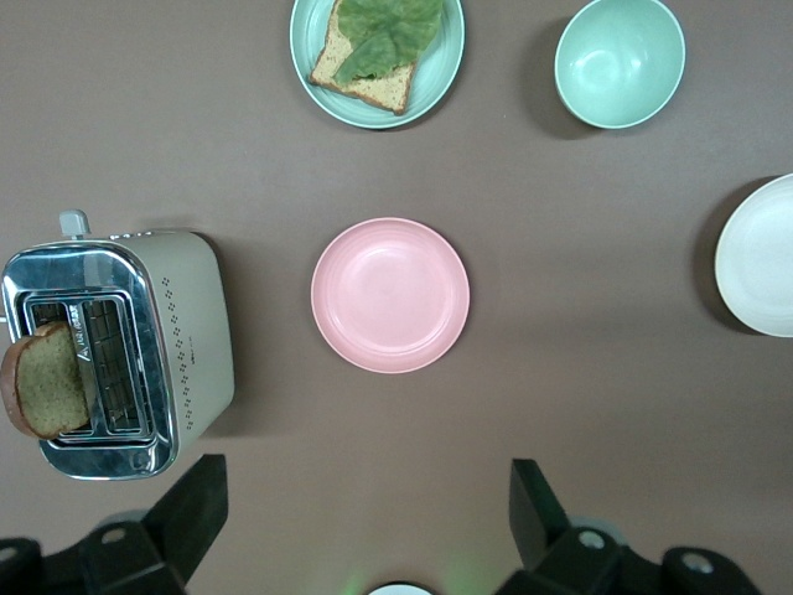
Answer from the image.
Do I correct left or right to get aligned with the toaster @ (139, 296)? Left
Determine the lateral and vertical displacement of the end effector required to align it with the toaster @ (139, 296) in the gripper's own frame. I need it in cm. Left: 24.1cm, then up: 4.2cm
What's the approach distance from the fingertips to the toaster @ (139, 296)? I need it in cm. 29.8cm
